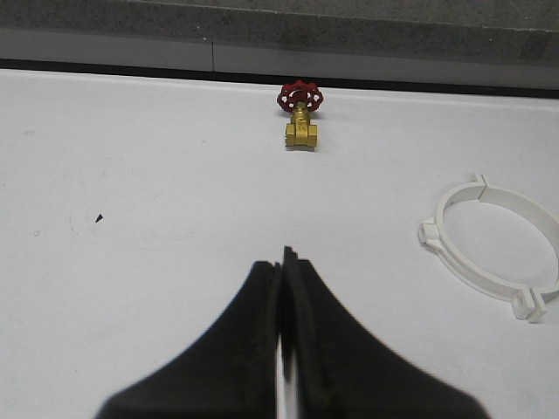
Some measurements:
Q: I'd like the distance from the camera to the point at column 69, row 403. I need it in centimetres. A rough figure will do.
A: 28 centimetres
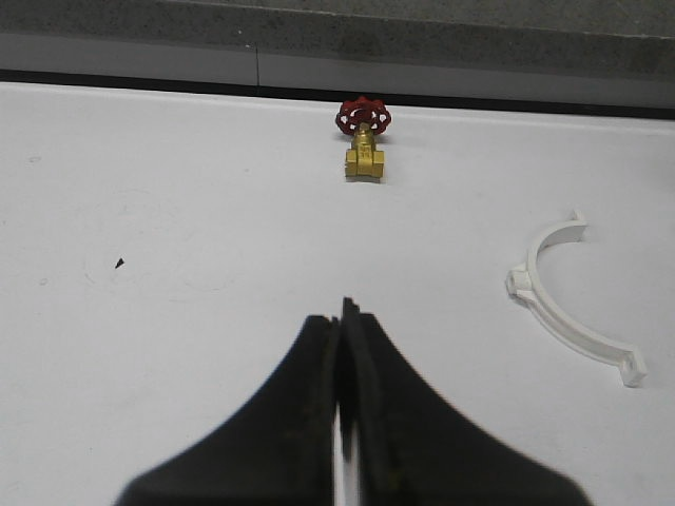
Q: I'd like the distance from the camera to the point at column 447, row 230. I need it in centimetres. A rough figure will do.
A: 43 centimetres
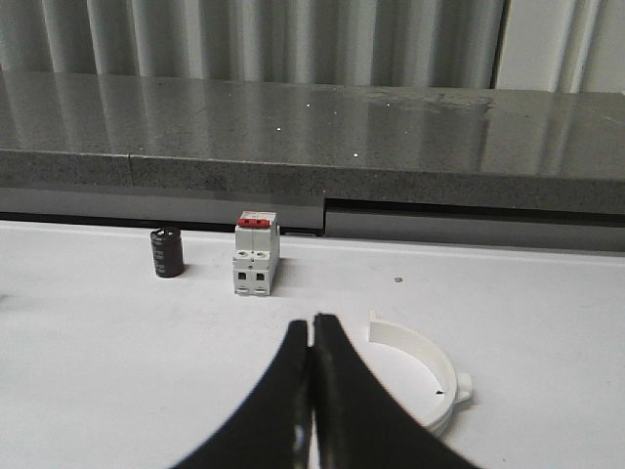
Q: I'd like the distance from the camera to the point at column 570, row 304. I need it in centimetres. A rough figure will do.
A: 48 centimetres
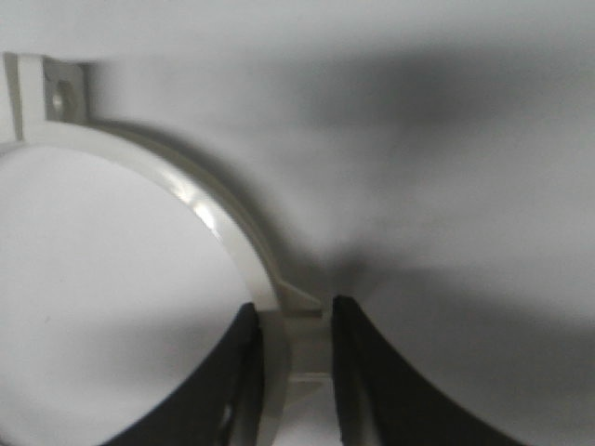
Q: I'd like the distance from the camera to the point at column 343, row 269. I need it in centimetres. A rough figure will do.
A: 13 centimetres
